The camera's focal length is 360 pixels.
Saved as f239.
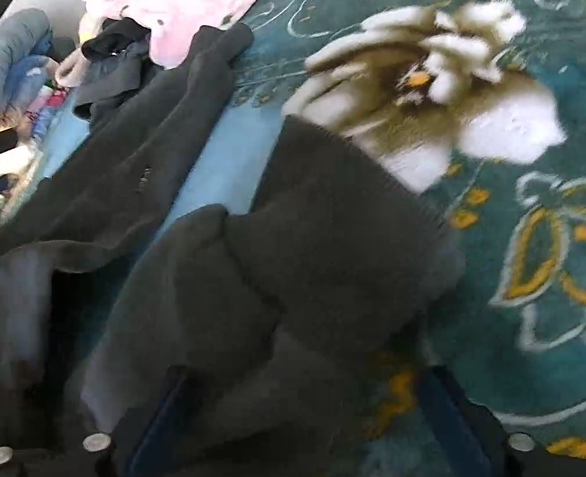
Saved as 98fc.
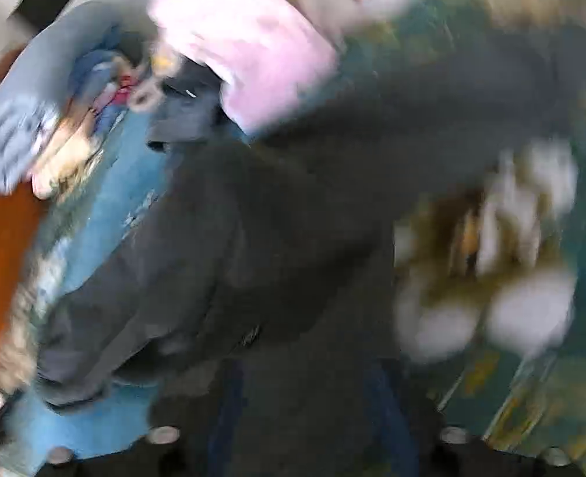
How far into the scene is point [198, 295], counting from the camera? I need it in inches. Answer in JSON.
{"estimate_in": 9.5}

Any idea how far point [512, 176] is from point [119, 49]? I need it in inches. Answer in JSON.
{"estimate_in": 54.3}

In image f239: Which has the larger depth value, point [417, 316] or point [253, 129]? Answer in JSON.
{"estimate": "point [253, 129]"}

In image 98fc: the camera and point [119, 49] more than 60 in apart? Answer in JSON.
{"estimate": false}

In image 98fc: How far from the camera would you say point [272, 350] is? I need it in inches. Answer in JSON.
{"estimate_in": 8.9}

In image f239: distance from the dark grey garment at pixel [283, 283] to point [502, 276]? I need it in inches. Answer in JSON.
{"estimate_in": 3.0}

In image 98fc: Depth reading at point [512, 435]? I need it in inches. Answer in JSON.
{"estimate_in": 4.8}

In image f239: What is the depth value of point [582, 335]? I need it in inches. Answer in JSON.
{"estimate_in": 3.3}

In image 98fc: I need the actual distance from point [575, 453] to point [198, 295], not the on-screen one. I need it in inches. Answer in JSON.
{"estimate_in": 9.7}

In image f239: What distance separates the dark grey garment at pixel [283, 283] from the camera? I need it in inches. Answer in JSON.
{"estimate_in": 4.7}

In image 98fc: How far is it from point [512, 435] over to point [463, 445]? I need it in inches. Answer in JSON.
{"estimate_in": 3.7}

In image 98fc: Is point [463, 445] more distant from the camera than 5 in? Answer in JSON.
{"estimate": false}

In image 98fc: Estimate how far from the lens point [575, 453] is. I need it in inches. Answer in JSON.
{"estimate_in": 3.9}

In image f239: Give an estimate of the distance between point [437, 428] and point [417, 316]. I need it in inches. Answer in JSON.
{"estimate_in": 1.7}

